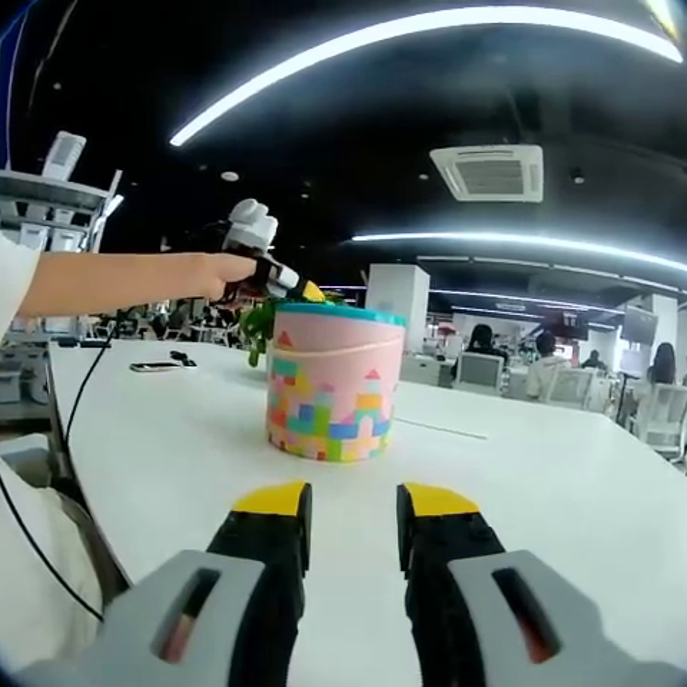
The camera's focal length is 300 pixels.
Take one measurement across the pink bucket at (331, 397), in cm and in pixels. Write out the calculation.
True span ≈ 17.9 cm
Opposite edges: (268, 377), (395, 389)
Span in the image = √((395 − 268)² + (389 − 377)²) = 128 px
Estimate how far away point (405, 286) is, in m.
5.187
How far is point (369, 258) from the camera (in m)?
5.483
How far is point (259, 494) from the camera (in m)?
0.092
